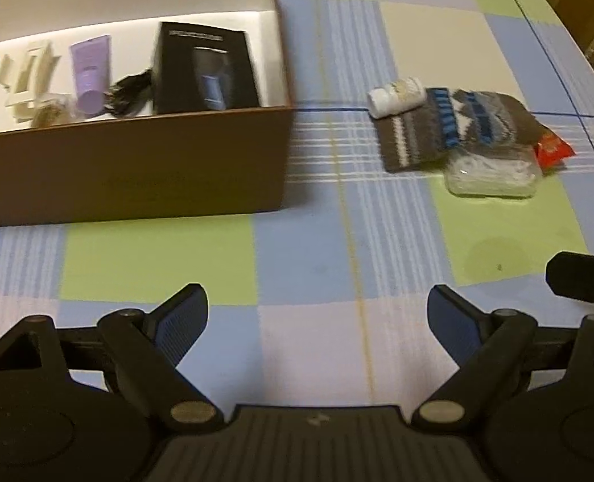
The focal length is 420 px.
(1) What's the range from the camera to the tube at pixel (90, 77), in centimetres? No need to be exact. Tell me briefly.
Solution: I'd say 32 cm.
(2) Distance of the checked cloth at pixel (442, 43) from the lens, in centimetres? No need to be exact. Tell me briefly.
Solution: 41 cm.
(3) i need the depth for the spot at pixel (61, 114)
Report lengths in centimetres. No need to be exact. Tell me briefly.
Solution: Roughly 30 cm.
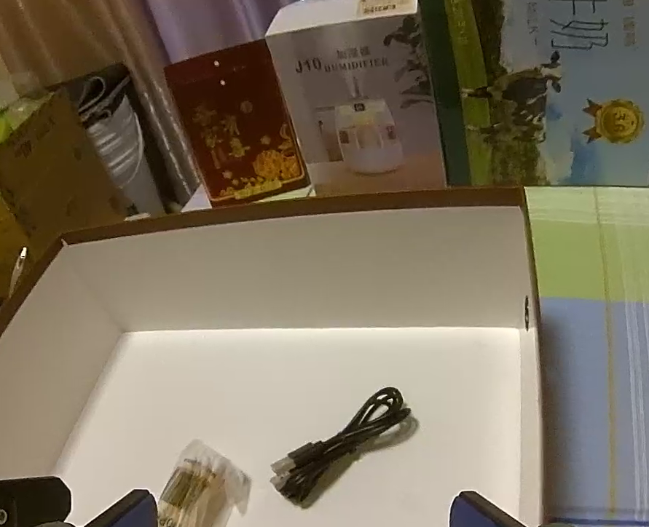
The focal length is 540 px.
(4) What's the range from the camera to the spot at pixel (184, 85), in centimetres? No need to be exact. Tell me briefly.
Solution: I'd say 49 cm.
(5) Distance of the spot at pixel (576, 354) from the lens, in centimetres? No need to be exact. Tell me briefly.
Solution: 33 cm.
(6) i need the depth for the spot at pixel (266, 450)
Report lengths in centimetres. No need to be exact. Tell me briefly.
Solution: Roughly 33 cm.
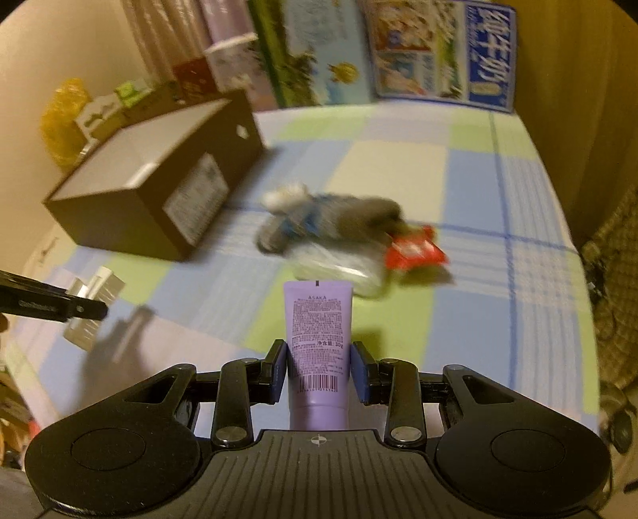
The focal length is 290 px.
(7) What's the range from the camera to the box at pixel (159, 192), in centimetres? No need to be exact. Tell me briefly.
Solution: I'd say 27 cm.
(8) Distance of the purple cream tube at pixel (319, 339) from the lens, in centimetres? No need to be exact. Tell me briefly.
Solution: 14 cm.
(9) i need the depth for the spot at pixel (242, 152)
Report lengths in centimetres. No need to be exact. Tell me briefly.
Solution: Roughly 39 cm.
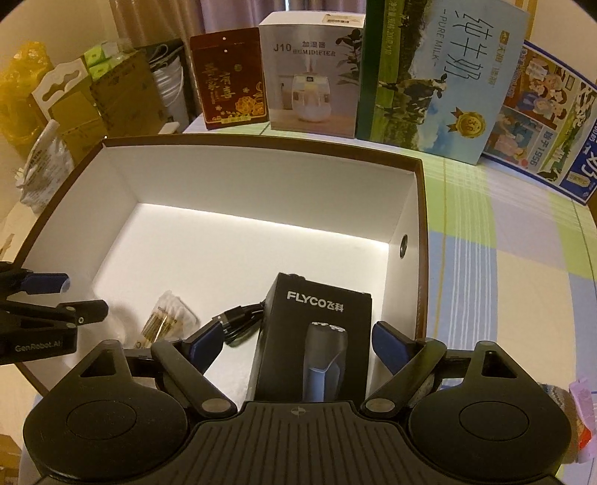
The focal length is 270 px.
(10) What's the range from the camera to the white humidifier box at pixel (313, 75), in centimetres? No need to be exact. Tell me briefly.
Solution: I'd say 31 cm.
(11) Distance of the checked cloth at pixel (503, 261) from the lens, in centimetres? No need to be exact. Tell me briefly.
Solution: 27 cm.
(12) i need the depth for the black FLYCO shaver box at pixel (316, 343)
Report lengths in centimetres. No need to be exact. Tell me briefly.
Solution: Roughly 18 cm.
